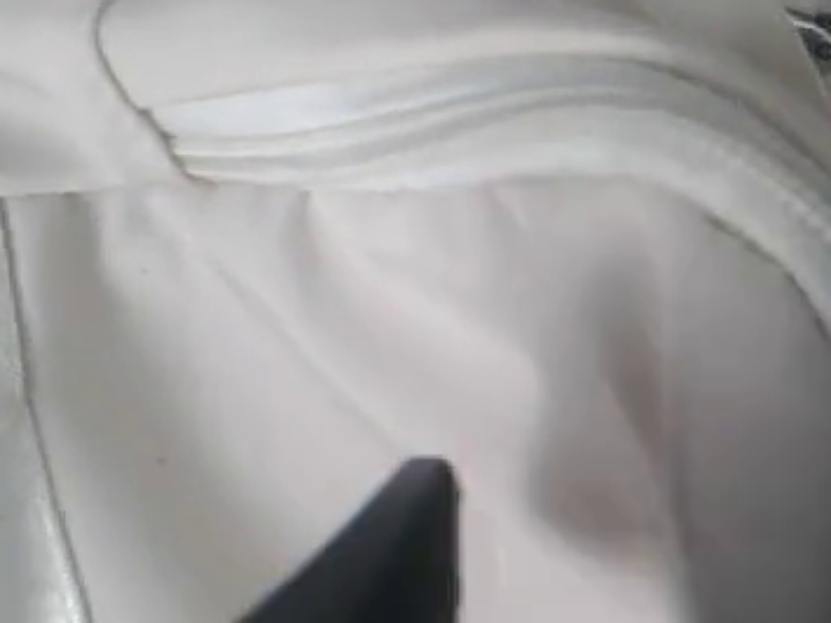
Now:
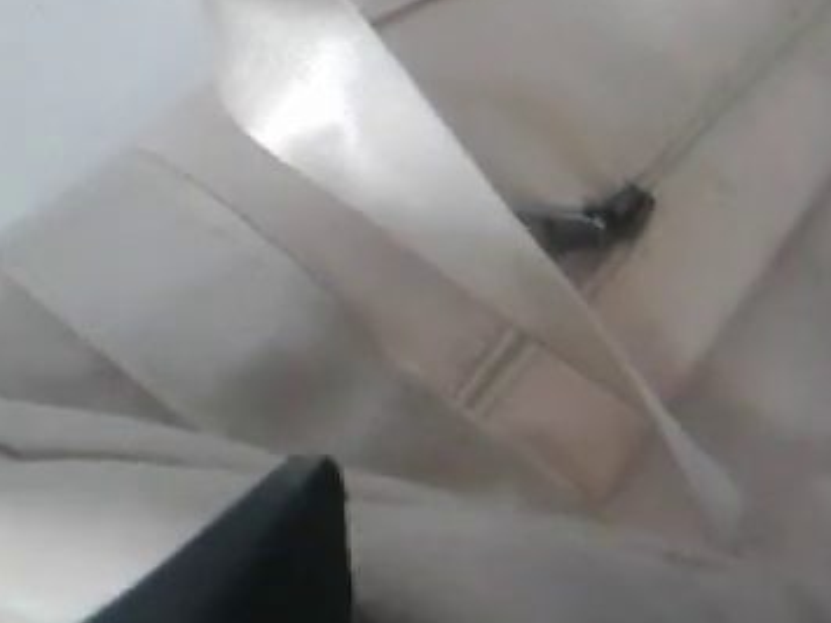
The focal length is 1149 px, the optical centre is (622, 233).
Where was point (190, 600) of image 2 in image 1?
on the gripper
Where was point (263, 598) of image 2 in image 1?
on the gripper
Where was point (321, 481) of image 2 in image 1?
on the gripper
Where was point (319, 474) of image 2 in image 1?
on the gripper
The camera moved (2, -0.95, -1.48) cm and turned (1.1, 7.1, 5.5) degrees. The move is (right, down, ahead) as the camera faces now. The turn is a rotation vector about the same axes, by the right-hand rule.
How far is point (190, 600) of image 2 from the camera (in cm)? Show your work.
Match in image 1: it moves with the camera, so can't triangulate
Depth by eye ≈ 8.7 cm
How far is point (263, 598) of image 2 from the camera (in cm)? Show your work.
Match in image 1: it moves with the camera, so can't triangulate
Depth by eye ≈ 9.2 cm
